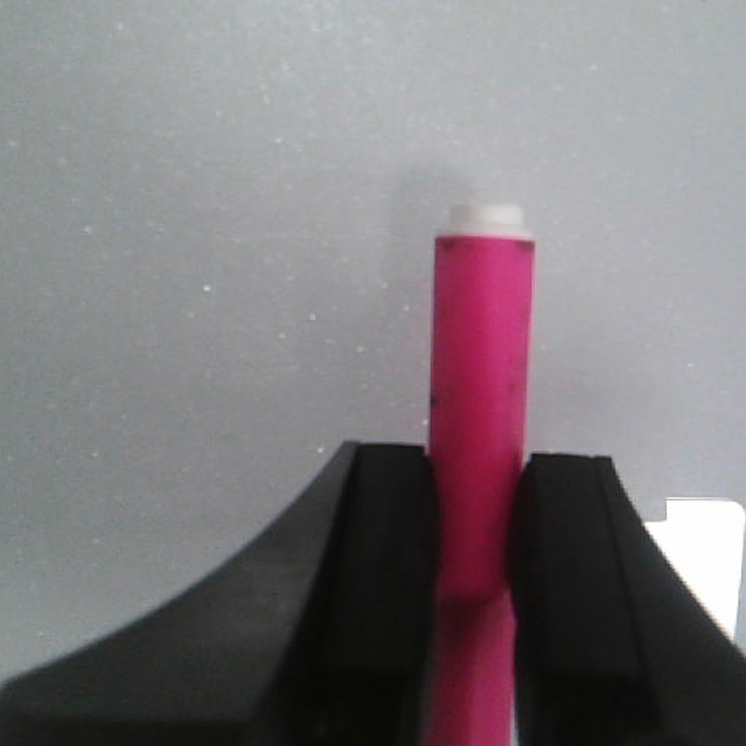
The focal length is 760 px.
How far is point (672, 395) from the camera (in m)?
0.139
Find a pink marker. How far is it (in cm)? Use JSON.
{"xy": [482, 306], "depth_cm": 10.3}
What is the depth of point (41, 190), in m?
0.115
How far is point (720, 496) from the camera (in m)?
0.142
